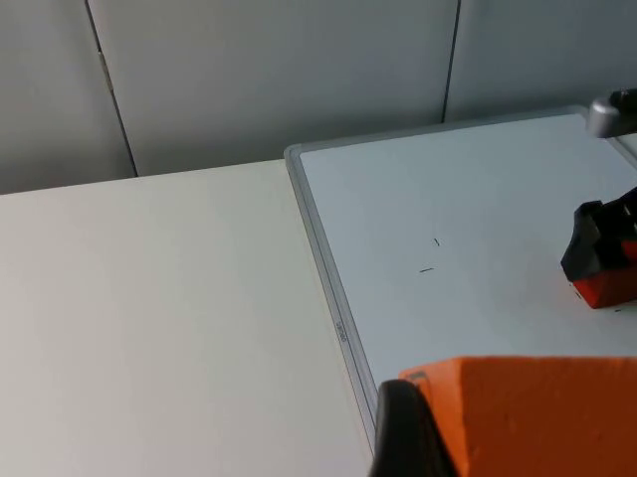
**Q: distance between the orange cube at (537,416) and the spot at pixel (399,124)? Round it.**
Roughly 72 cm in a straight line.

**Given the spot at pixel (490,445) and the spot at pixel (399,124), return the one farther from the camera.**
The spot at pixel (399,124), by depth.

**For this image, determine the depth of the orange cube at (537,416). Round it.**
Depth: 9 cm.

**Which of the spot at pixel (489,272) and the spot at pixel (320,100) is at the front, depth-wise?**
Closer: the spot at pixel (489,272)

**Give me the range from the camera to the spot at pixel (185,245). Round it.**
It's about 63 cm away.

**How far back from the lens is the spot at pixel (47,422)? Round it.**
48 cm.

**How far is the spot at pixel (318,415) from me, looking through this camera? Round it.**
Approximately 48 cm.

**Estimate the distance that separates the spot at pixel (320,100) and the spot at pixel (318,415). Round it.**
It's about 41 cm.

